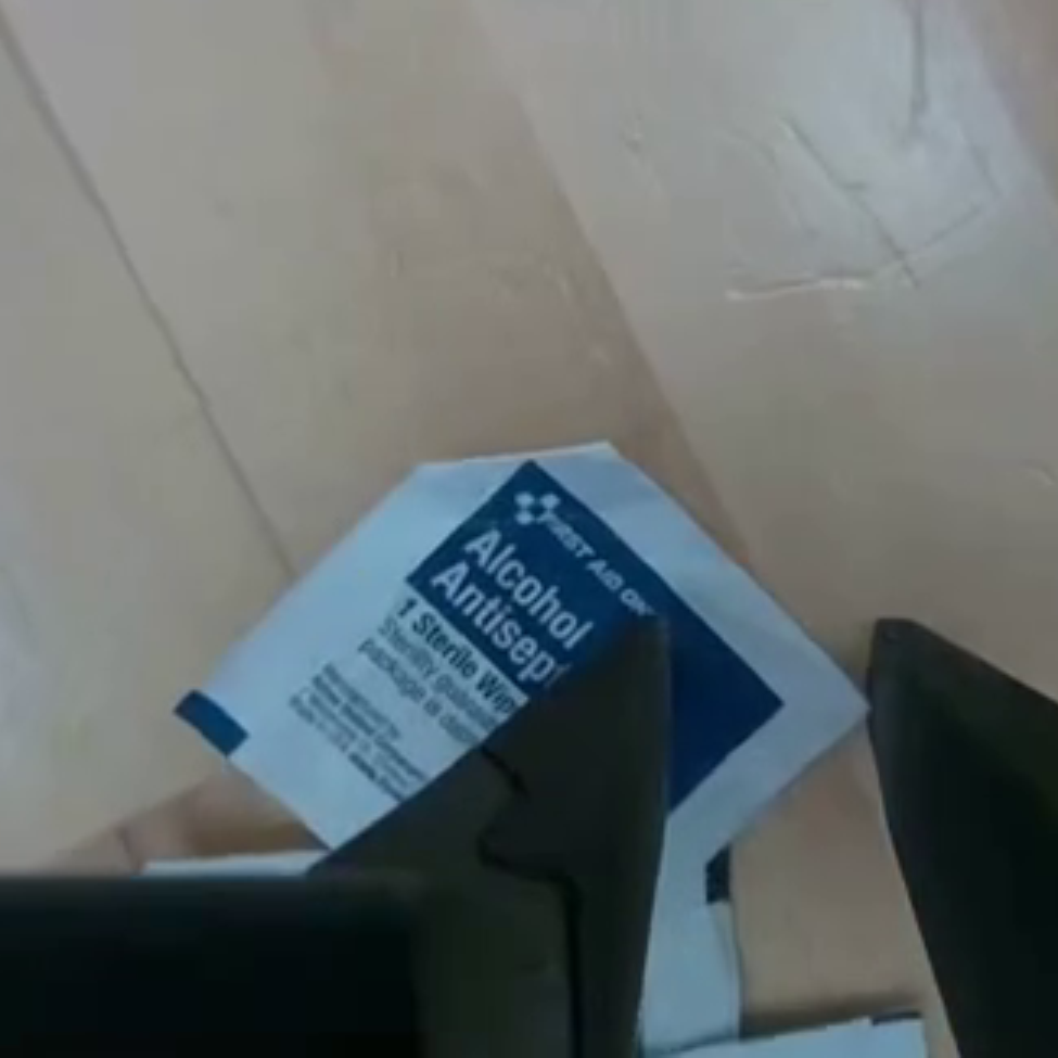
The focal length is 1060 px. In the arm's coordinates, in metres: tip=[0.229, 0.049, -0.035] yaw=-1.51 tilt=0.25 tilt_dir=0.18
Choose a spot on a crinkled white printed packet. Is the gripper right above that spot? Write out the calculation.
Crinkled white printed packet: at (493, 574)
Going straight down, the gripper lands at: (773, 654)
Error right in the picture ≈ -0.024 m
Error up in the picture ≈ 0.013 m
Picture right, in the arm's axes = (cos(yaw), sin(yaw)) = (cos(-1.51), sin(-1.51)) = (0.061, -0.998)
Picture up, in the arm's axes = (-sin(yaw), cos(yaw)) = (0.998, 0.061)
Move = error right · picture right + error up · picture up = -0.024 · (0.061, -0.998) + 0.013 · (0.998, 0.061) = (0.012, 0.025) m
Goal = tip + move = (0.229, 0.049) + (0.012, 0.025) = (0.241, 0.074) m
Length of the move = √(0.012² + 0.025²) = 0.028 m
Lined up (within 0.02 m)? 0.028 ≥ 0.02, so no
